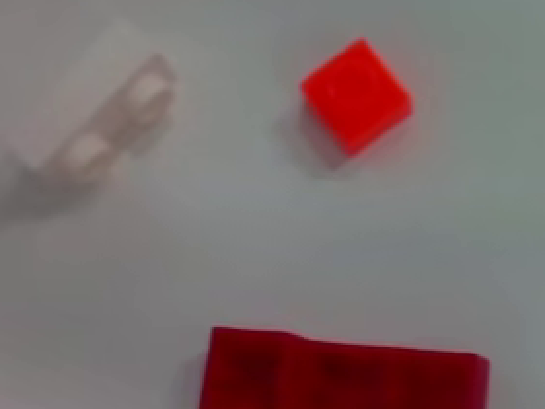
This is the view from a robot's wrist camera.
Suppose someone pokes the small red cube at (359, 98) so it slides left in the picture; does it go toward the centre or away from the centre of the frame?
toward the centre
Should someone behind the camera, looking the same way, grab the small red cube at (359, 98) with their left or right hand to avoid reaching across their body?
right
